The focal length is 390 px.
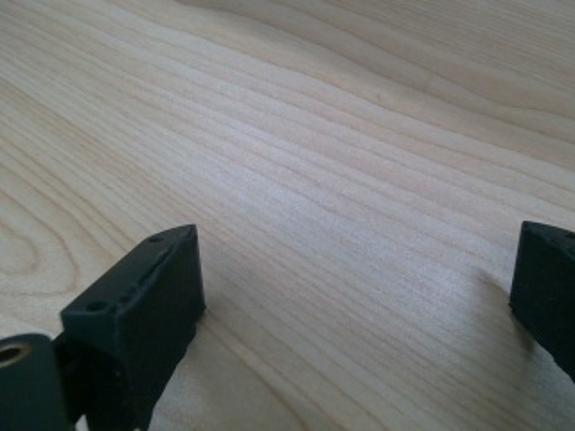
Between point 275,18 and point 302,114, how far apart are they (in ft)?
0.176

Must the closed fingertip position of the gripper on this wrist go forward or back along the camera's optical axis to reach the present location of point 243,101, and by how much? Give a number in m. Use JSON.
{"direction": "forward", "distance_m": 0.029}

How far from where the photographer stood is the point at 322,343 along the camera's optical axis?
0.321ft

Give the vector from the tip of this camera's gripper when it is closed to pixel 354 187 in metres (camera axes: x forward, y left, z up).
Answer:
(0.008, -0.001, 0.015)

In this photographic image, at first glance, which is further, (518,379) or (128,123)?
(128,123)

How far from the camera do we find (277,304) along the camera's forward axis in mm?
104

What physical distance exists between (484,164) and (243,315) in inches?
3.43

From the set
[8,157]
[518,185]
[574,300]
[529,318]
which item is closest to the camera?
[574,300]

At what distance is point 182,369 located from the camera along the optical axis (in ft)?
0.323

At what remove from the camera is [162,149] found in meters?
0.132

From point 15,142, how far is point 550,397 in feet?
0.575

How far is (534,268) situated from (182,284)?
7.1 cm

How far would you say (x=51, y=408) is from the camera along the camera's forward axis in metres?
0.049

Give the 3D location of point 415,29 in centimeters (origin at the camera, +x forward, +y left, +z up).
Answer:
(15.2, -5.2, 7.5)

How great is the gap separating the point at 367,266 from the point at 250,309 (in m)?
0.034

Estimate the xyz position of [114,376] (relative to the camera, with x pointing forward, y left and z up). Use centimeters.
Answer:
(6.0, 2.5, -2.4)

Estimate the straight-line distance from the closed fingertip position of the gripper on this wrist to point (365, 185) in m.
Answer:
0.018

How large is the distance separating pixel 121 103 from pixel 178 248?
8.8cm

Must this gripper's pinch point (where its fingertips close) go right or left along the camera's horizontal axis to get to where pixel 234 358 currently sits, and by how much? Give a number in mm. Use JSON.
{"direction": "left", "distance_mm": 33}

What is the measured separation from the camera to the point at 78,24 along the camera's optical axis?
16.8 cm

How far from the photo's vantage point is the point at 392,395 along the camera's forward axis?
90 millimetres

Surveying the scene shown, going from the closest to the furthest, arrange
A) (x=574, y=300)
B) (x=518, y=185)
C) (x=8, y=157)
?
1. (x=574, y=300)
2. (x=518, y=185)
3. (x=8, y=157)

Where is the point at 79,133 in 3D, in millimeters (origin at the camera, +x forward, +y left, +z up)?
(139, 70, 28)

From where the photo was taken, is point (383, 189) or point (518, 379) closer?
point (518, 379)

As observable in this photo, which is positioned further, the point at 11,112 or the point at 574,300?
the point at 11,112

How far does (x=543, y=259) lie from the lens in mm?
71

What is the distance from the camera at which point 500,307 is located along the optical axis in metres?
0.098
